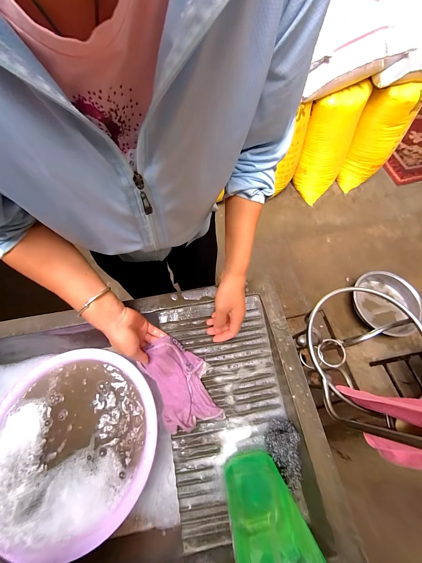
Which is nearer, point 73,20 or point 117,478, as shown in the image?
point 73,20

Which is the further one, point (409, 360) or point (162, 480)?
point (409, 360)

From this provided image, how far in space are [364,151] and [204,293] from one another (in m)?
1.826

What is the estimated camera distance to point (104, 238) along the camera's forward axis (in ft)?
0.981

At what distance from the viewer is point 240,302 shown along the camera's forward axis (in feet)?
1.250

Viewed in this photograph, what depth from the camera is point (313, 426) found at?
38.1cm

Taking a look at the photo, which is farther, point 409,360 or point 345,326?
point 345,326

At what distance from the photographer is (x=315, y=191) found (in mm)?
1707

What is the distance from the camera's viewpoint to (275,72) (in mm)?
209

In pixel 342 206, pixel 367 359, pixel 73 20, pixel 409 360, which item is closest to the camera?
pixel 73 20

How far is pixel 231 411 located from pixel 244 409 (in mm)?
28

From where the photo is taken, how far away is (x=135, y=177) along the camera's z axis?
0.705 ft

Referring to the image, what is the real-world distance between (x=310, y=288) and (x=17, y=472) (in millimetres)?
1457

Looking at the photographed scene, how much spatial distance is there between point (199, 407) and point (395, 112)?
75.99 inches

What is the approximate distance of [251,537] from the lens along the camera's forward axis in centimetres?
35.1

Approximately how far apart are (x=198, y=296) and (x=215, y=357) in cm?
13.5

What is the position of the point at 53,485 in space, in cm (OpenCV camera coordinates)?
(-30.6, 39.6, 42.6)

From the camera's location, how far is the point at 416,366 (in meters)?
1.043

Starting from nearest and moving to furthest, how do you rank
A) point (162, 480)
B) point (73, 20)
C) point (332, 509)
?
point (73, 20) < point (332, 509) < point (162, 480)

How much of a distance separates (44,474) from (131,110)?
2.099 ft

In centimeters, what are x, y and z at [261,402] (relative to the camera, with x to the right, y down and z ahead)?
(10.3, 24.8, 44.7)

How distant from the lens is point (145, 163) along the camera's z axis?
0.214m

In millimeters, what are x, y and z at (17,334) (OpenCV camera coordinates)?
(-395, 109, 448)
